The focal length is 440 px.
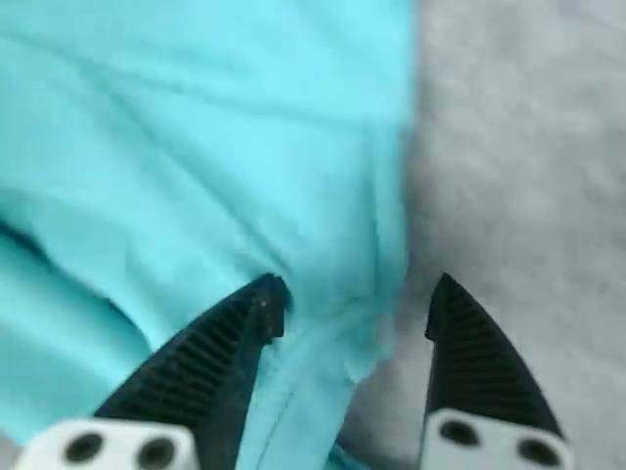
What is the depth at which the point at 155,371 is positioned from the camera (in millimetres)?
91

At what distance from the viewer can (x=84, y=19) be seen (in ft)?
0.318

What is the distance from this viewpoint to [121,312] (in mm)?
141

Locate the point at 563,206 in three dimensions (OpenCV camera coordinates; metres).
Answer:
(0.062, -0.006, 0.107)

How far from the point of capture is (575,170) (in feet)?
0.336

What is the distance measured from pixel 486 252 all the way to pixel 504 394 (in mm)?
42

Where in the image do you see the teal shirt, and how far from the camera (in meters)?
(197, 128), 0.107 meters

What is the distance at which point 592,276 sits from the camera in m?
0.118

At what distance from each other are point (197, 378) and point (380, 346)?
0.213ft

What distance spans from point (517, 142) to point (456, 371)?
0.171 feet

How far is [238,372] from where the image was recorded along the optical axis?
0.321 ft

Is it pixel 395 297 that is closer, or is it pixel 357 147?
pixel 357 147

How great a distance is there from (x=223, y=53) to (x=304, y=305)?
2.74 inches

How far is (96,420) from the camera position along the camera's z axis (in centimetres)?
7.7

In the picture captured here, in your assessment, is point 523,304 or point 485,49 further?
point 523,304

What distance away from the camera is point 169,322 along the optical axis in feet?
0.441

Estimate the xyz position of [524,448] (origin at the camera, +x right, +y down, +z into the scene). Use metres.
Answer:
(0.035, 0.036, 0.073)

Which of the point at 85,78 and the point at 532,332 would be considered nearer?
the point at 85,78
